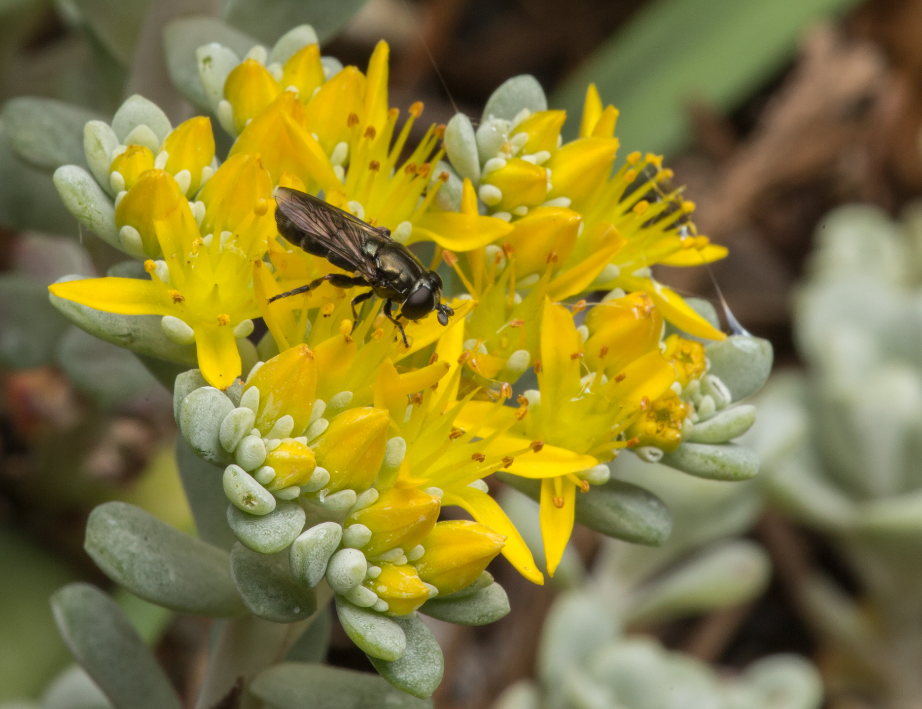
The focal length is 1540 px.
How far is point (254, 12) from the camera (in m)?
0.074
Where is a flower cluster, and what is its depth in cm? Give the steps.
Location: (421, 392)
Edge pixels: (62, 171), (748, 475)
Span in pixels = √((748 − 62)² + (475 − 171)²) = 750 px
Physical span ≈ 2.8 cm
Depth = focal length × physical span ÷ span in pixels = 1540 × 2.8 ÷ 750 = 5.7 cm
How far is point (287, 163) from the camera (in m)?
0.059
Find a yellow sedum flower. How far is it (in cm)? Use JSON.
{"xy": [570, 420], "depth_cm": 5.9}
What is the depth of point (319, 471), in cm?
5.3
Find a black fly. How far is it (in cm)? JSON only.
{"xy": [359, 258], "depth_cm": 5.9}
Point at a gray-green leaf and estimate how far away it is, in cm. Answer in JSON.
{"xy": [612, 509], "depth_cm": 5.9}
